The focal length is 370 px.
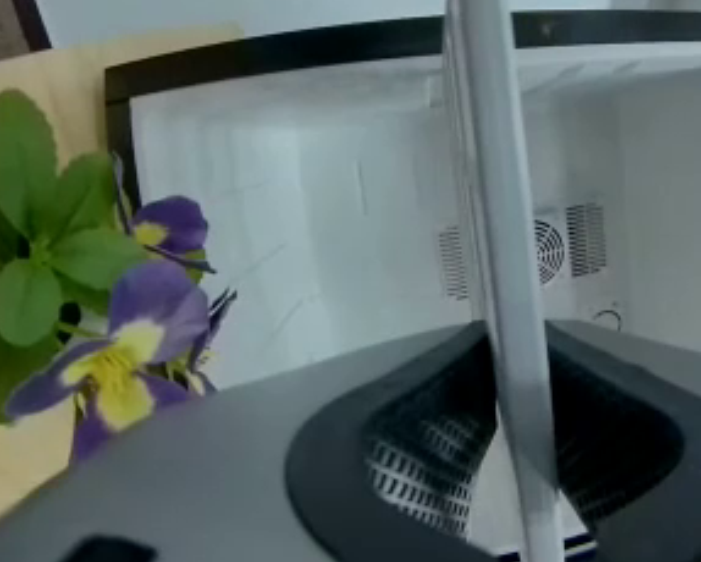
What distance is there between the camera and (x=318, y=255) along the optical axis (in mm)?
414

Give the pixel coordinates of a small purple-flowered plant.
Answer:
[62,291]

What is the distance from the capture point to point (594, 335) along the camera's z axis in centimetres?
8.7

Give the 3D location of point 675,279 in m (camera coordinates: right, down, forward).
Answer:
(0.304, 0.024, 0.276)

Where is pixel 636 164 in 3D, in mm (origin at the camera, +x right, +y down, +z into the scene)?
(291, -105, 291)

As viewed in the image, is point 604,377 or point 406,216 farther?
point 406,216

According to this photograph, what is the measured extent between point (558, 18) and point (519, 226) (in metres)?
0.144

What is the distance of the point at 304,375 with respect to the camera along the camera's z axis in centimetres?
9.9

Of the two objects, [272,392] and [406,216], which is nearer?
[272,392]

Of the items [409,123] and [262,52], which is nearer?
[262,52]

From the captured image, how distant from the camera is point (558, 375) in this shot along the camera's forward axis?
0.087 metres

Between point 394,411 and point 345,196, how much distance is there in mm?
326

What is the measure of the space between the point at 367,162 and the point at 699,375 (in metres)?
0.349

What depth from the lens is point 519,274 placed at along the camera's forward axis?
0.079 metres

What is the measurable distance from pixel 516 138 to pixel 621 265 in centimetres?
40.1

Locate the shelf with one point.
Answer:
(492, 255)

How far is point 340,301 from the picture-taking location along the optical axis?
0.434m

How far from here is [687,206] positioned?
0.230 metres

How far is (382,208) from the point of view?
388 mm
